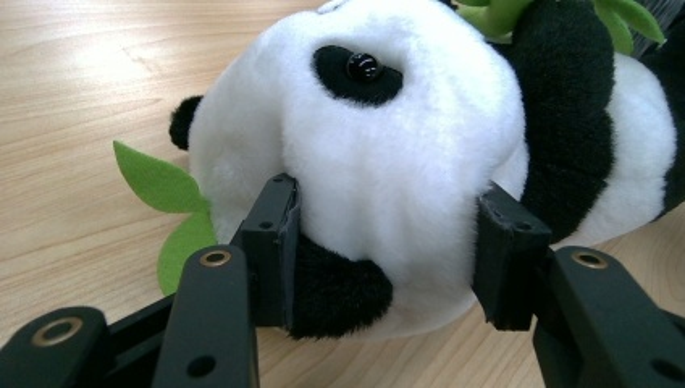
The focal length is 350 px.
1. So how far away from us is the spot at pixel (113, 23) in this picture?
Estimated at 22.7 centimeters.
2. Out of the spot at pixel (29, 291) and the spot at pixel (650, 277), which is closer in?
It looks like the spot at pixel (29, 291) is nearer.
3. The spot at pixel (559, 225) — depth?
Roughly 11.8 centimeters from the viewpoint.
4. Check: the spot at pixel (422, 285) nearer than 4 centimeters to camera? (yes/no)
no
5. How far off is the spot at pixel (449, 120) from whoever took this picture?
That's 9.4 centimeters.
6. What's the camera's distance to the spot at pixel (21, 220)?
The spot at pixel (21, 220) sits about 14.0 centimeters away.
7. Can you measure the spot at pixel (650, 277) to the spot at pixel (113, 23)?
Around 40.2 centimeters.
